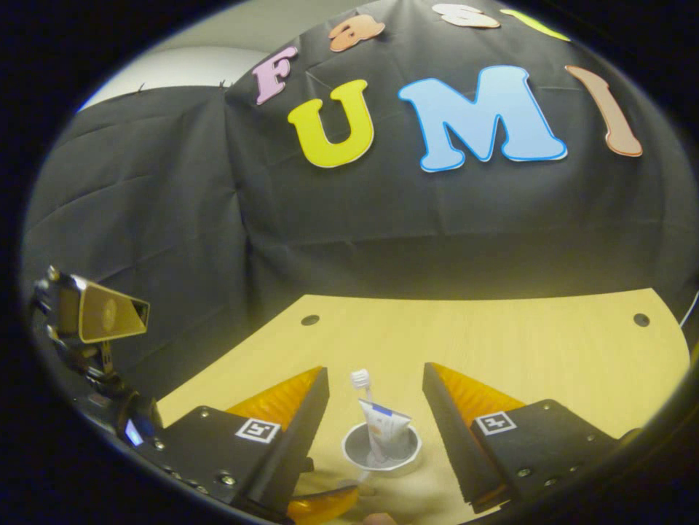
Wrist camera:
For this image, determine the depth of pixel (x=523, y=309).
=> 41.3 centimeters
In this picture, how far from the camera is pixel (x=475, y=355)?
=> 33.7 centimeters
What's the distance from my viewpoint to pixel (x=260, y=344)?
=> 53.7 centimeters
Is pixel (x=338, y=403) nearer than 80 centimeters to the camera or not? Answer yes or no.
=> Yes
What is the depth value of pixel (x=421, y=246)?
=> 60.9 centimeters
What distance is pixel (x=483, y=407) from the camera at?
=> 7.6 centimeters
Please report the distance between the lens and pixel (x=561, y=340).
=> 27.1 centimeters
